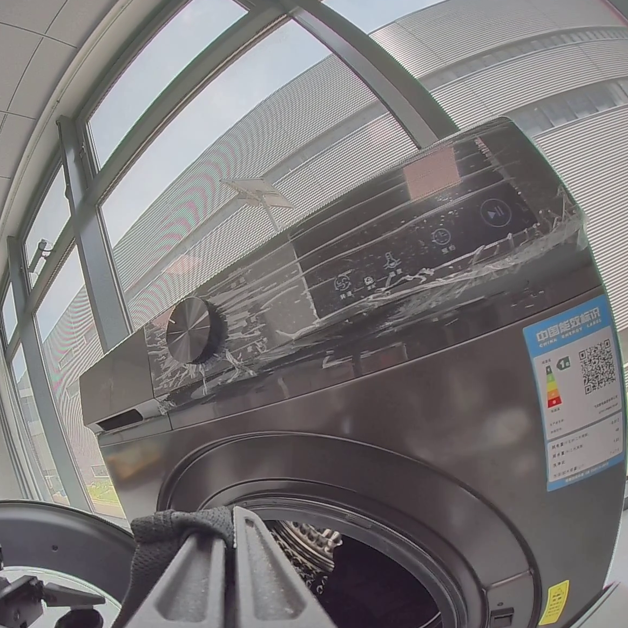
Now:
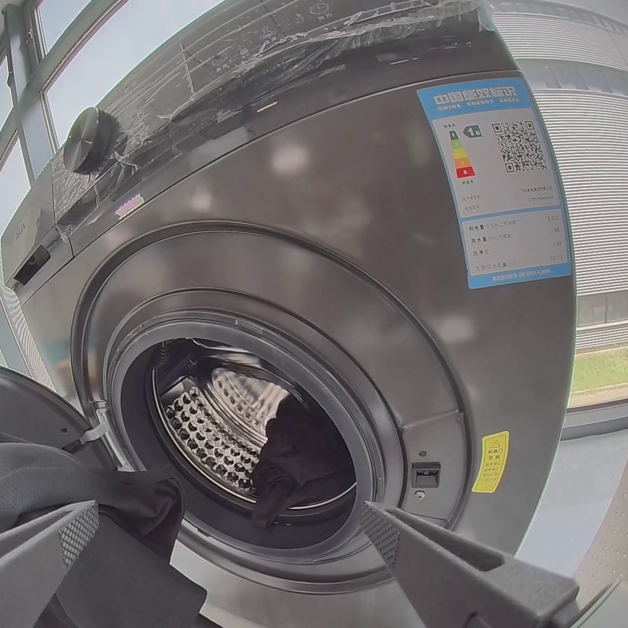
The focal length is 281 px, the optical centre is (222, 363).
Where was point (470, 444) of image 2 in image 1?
[539, 593]
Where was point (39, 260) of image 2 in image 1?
[128, 418]
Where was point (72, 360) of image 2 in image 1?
[156, 508]
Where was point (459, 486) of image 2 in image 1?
[528, 622]
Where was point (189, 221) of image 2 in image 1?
[306, 431]
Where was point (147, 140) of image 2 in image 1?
[266, 354]
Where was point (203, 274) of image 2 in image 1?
[314, 471]
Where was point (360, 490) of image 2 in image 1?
out of view
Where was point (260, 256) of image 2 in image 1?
[373, 466]
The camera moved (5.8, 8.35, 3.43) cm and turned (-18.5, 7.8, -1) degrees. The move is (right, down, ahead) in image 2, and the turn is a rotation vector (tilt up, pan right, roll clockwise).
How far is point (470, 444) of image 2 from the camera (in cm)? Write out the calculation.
In image 1: (539, 593)
Lens distortion: too large to triangulate
Depth by eye ~ 14.5 cm
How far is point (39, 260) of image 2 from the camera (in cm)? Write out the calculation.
In image 1: (128, 418)
Lens distortion: too large to triangulate
Depth by eye ~ 29.3 cm
